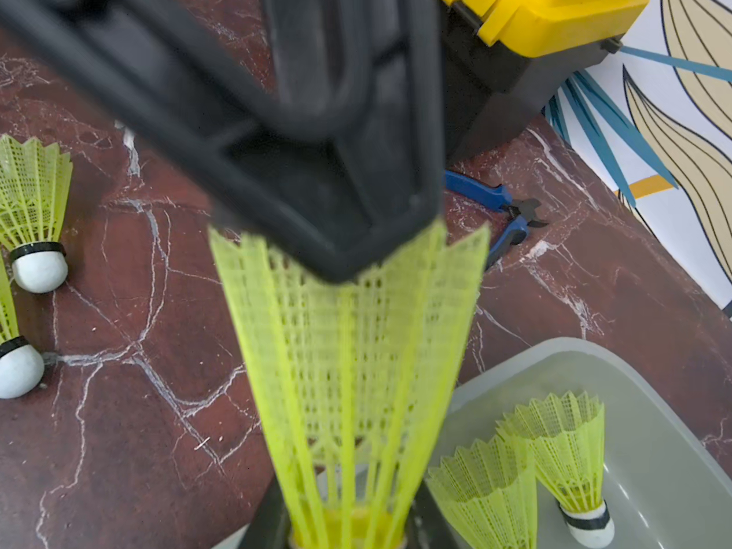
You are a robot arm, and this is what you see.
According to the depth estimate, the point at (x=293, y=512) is 6.9 cm from the camera.
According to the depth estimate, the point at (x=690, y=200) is 44.4 cm from the camera.
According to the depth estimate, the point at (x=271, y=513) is 7.6 cm from the camera.
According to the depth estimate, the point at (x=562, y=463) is 23.8 cm from the camera.
